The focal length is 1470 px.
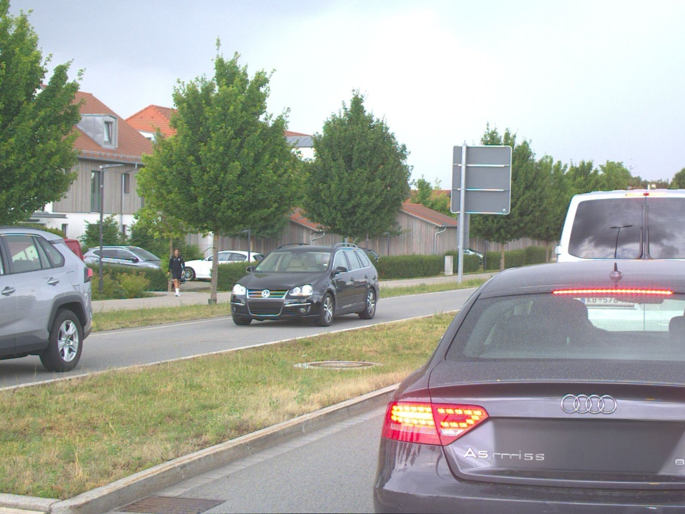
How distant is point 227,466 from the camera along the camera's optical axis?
9614 millimetres

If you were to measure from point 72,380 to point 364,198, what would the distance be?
3658 centimetres

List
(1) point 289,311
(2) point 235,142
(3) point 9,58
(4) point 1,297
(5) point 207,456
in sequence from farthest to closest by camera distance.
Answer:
(2) point 235,142 > (3) point 9,58 > (1) point 289,311 > (4) point 1,297 > (5) point 207,456

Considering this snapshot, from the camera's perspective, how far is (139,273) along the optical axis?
183 ft

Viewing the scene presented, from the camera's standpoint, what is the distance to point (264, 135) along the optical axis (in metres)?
39.4

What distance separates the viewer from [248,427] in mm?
11015

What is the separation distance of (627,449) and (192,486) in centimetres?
461

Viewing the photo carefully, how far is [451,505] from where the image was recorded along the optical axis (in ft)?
16.9

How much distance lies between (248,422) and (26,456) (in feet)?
6.65

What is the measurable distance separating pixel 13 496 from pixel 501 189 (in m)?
54.0

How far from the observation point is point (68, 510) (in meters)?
7.96

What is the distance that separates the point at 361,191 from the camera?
165 ft

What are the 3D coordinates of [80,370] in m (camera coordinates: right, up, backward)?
(-2.98, -1.28, -16.62)

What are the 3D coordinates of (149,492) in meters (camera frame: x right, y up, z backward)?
(-1.13, -1.37, -8.60)

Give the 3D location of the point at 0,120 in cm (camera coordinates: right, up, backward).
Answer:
(-651, 257, -2779)

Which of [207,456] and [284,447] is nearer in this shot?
[207,456]

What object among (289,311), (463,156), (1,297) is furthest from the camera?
(463,156)

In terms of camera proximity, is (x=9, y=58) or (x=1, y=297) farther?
(x=9, y=58)

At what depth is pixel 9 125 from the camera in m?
27.5

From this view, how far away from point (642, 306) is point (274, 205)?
114ft

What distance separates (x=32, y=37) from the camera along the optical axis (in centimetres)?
2912

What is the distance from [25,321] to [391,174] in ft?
118
